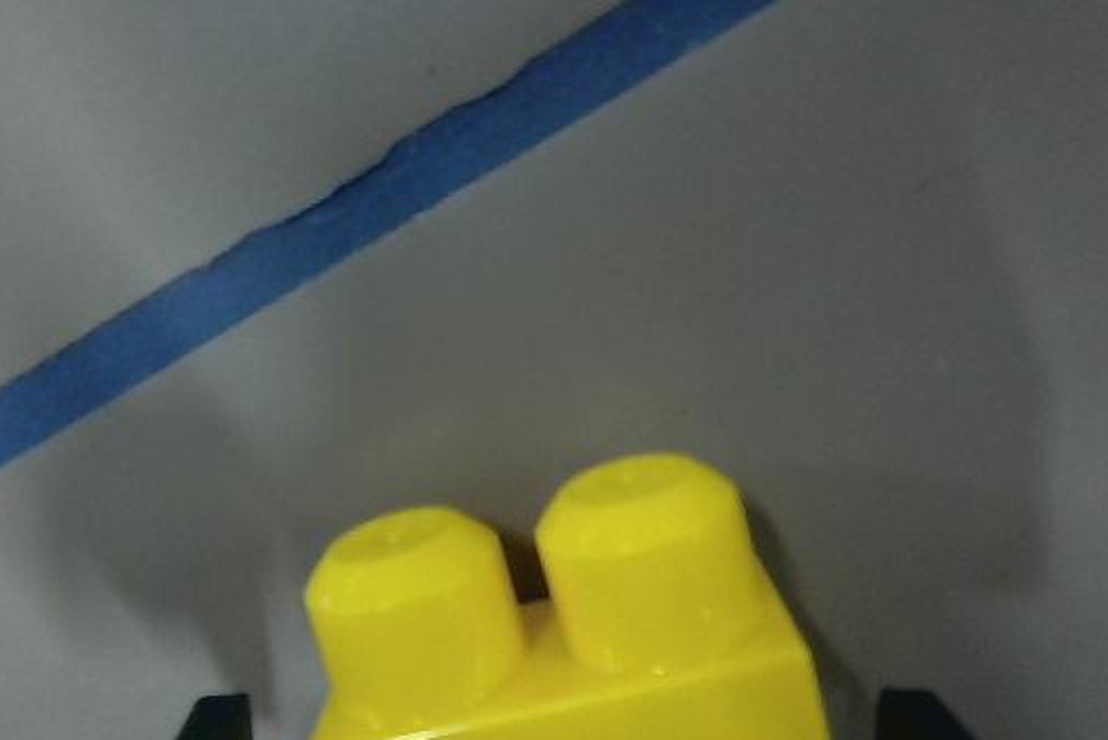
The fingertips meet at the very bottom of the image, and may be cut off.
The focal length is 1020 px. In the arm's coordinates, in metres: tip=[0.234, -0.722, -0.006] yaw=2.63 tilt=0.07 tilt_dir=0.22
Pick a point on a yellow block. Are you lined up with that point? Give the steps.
Yellow block: pixel (627, 721)
Where the gripper would land: (568, 707)
Gap right in the image ≈ 0.006 m
Gap up in the image ≈ 0.020 m
Image right, in the arm's axes = (cos(yaw), sin(yaw)) = (cos(2.63), sin(2.63)) = (-0.872, 0.490)
Image up, in the arm's axes = (-sin(yaw), cos(yaw)) = (-0.490, -0.872)
Move = gap right × image right + gap up × image up = 0.006 × (-0.872, 0.490) + 0.020 × (-0.490, -0.872) = (-0.015, -0.015) m
Target = tip + move = (0.234, -0.722) + (-0.015, -0.015) = (0.219, -0.737) m
Length of the move = √((-0.015)² + (-0.015)²) = 0.021 m
Lined up (within 0.02 m)? 0.021 ≥ 0.02, so no
